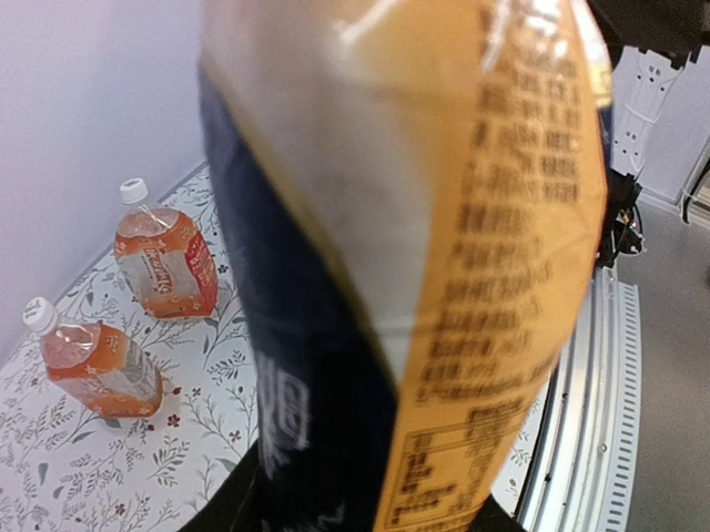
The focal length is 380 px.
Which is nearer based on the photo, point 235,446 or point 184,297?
point 235,446

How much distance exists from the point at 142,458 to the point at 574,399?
0.508m

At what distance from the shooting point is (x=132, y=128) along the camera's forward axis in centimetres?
56.7

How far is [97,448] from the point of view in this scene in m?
0.347

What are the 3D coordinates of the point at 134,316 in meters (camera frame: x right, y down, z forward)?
(-0.313, 0.079, 0.482)

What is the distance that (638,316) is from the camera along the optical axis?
0.450 metres

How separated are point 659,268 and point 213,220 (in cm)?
78.6

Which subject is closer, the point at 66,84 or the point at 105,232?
the point at 66,84

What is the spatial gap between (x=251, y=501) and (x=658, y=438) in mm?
509

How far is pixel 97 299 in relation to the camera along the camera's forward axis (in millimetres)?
502

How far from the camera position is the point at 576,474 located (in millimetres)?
317

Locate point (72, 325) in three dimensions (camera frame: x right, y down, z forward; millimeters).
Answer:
(-257, 59, 281)

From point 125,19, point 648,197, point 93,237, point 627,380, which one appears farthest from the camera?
point 648,197

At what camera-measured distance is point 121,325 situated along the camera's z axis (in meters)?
0.471

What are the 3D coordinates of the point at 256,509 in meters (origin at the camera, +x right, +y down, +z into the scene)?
(-0.019, 0.049, 0.062)

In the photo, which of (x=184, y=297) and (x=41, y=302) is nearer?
(x=41, y=302)

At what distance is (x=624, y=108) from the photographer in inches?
15.40

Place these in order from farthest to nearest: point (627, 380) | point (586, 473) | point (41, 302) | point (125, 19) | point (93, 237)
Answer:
point (93, 237) > point (125, 19) > point (627, 380) > point (586, 473) > point (41, 302)

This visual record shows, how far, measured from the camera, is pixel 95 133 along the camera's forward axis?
1.645ft

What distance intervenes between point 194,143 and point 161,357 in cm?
48.0

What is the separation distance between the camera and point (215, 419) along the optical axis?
0.384 m

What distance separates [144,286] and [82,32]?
411 millimetres

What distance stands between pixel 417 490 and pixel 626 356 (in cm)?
51.7
